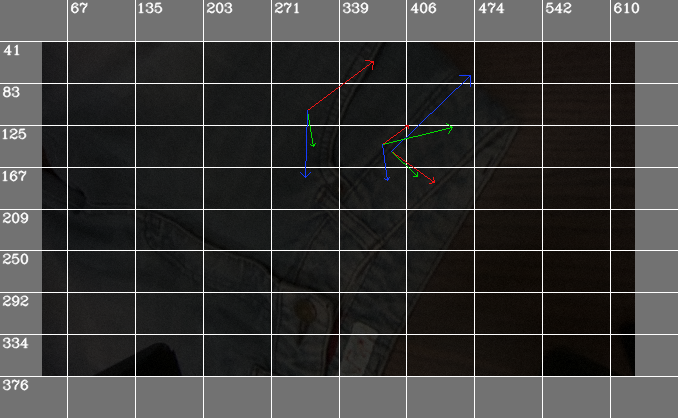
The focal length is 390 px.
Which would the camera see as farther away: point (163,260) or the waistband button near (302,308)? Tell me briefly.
The farther one is point (163,260).
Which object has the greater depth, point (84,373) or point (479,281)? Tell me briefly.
Probably point (84,373).
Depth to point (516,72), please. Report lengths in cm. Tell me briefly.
Its depth is about 21.7 cm.
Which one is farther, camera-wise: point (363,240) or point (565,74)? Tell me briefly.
Point (363,240) is further away.
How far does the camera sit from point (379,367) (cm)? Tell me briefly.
It's roughly 25.9 cm from the lens.
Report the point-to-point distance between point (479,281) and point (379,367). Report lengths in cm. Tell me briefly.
I get 9.2 cm.
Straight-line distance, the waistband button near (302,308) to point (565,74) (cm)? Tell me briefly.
The distance is about 22.3 cm.
